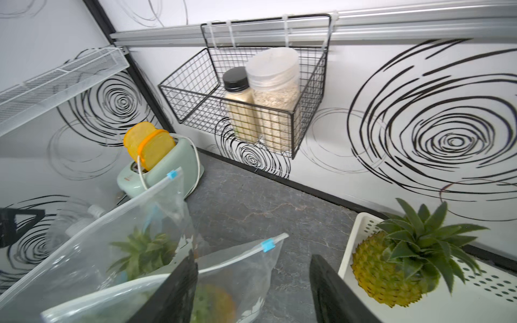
Suppose two grippers wait at opposite side edges of the image. Which one, left or right, has the longer reach to the pineapple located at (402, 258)?
Answer: Left.
Is 'go left' good advice for getting the gripper to the pineapple, judging by the camera view?
Answer: No.
